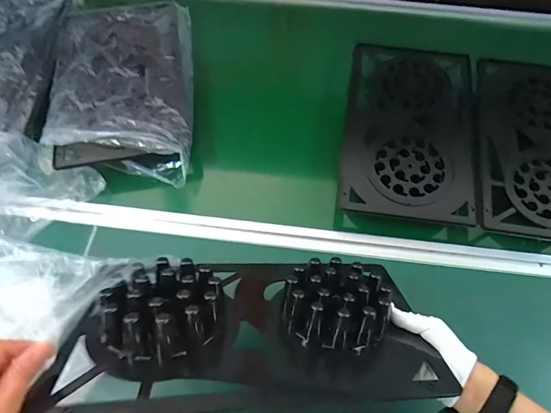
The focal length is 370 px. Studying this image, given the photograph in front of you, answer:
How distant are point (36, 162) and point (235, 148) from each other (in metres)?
0.360

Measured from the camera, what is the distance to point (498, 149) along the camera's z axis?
683 mm

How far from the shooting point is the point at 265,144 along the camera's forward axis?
78.6 centimetres

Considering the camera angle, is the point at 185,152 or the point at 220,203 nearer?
the point at 185,152

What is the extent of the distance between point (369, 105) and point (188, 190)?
1.345ft

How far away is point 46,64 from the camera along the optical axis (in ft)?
2.673

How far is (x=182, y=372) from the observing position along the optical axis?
384 mm

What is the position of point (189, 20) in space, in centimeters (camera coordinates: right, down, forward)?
(-18.7, -40.9, 90.2)

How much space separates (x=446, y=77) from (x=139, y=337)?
726mm

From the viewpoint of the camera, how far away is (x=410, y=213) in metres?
0.640

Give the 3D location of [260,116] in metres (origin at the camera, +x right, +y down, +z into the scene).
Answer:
(-0.027, -0.175, 0.773)

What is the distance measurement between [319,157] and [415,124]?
0.641ft

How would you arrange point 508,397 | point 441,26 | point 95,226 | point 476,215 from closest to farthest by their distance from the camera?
point 508,397 → point 476,215 → point 95,226 → point 441,26

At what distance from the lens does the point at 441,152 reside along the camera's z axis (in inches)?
26.96

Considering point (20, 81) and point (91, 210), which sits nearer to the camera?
point (91, 210)

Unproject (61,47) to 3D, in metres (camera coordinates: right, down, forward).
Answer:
(-0.430, -0.316, 0.839)

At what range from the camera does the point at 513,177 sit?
2.151 feet

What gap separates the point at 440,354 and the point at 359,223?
364 mm

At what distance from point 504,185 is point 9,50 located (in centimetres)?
96.2

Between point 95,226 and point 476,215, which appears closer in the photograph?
point 476,215

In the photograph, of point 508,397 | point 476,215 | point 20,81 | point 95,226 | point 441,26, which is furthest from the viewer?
point 441,26

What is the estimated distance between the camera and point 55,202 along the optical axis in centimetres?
69.9

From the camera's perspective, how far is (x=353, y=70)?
798 mm
